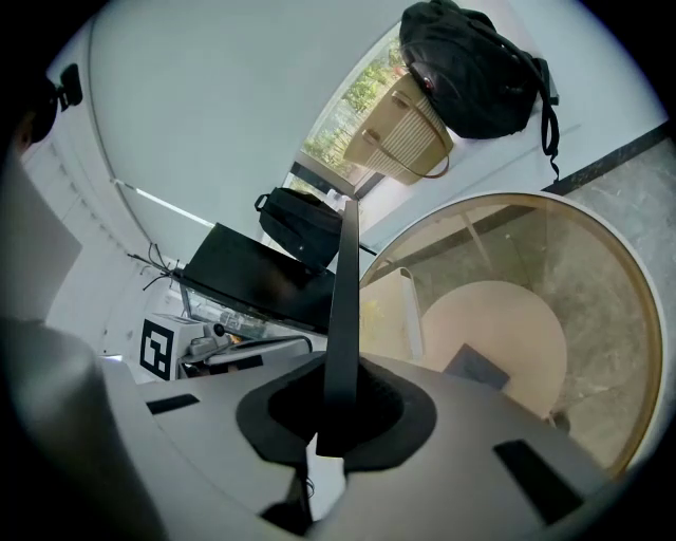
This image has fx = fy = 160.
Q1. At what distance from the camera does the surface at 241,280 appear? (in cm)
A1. 77.5 centimetres

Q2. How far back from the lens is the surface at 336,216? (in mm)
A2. 763 millimetres

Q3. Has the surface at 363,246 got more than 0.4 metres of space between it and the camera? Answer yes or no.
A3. yes

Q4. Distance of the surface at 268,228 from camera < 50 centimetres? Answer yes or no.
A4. no

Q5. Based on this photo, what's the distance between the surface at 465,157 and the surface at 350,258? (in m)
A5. 0.557 metres

